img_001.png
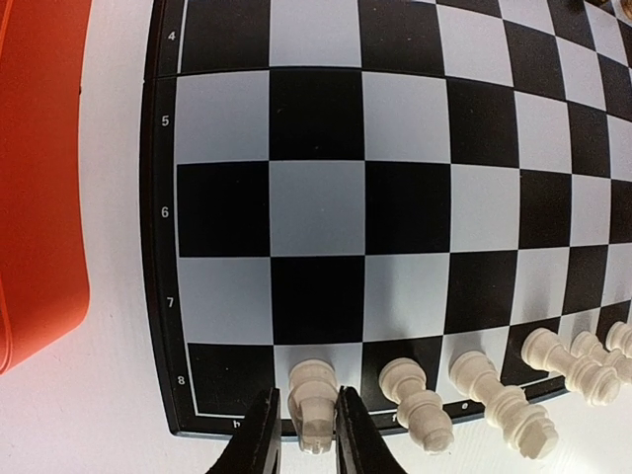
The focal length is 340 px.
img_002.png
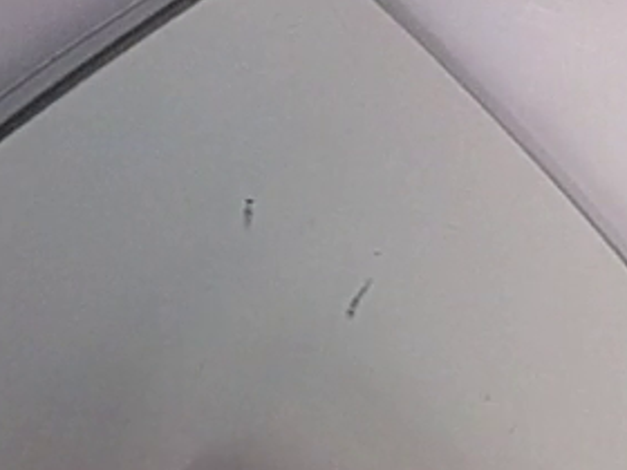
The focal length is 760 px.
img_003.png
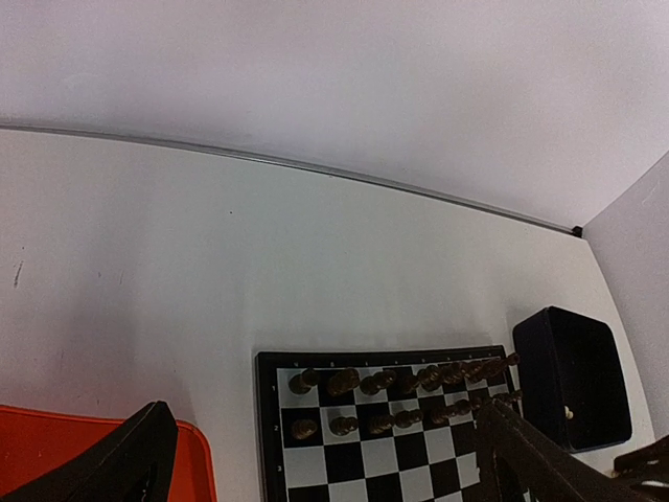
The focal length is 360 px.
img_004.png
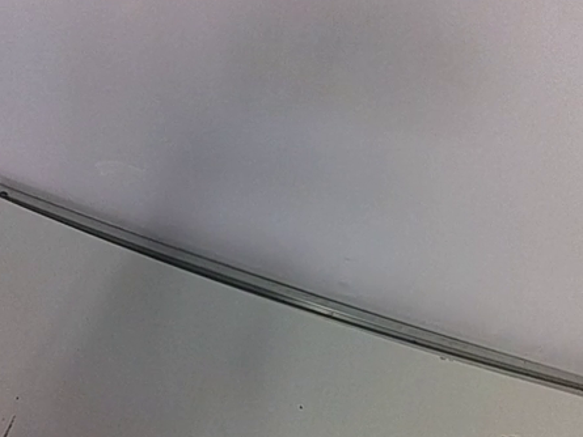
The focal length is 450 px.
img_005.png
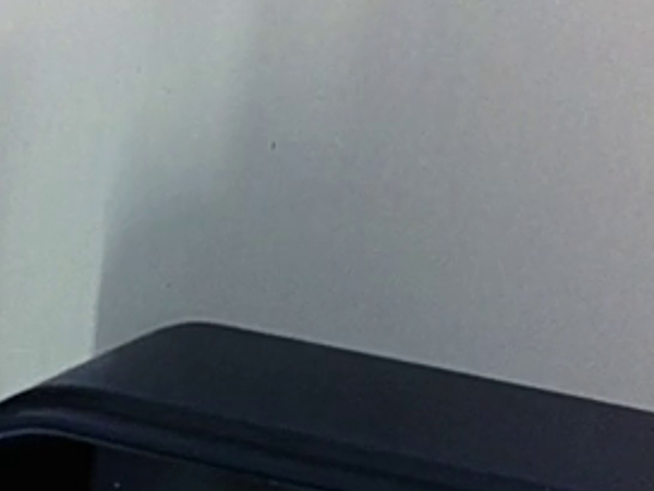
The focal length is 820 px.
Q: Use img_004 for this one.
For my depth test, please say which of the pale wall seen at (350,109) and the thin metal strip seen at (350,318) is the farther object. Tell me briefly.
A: I think the thin metal strip.
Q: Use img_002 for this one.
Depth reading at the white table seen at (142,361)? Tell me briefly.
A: The depth is 272 mm.
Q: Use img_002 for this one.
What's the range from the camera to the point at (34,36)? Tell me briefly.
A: The camera is 294 mm from the point at (34,36).
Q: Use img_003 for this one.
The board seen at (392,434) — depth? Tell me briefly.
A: The board seen at (392,434) sits about 269 mm away.
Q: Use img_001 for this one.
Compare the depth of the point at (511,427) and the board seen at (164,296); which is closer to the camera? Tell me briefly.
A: That would be the point at (511,427).
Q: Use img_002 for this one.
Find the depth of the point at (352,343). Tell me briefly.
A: It's 328 mm away.
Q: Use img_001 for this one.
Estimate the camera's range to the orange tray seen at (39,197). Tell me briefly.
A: About 94 mm from the camera.
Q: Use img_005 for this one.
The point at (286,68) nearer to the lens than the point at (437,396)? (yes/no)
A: No.
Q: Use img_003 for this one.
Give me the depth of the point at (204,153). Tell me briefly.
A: I'd say 390 mm.
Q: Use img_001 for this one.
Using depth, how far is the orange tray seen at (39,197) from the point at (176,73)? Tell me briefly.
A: Roughly 67 mm.
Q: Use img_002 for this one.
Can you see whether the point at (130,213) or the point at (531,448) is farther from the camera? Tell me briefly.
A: the point at (531,448)
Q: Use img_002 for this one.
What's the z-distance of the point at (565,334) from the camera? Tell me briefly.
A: Around 412 mm.
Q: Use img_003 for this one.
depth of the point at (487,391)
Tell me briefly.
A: I'd say 327 mm.
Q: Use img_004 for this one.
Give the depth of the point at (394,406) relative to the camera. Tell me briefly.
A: That's 339 mm.
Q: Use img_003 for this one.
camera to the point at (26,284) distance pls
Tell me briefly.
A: Roughly 234 mm.
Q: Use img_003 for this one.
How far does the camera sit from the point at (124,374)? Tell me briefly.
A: That's 235 mm.
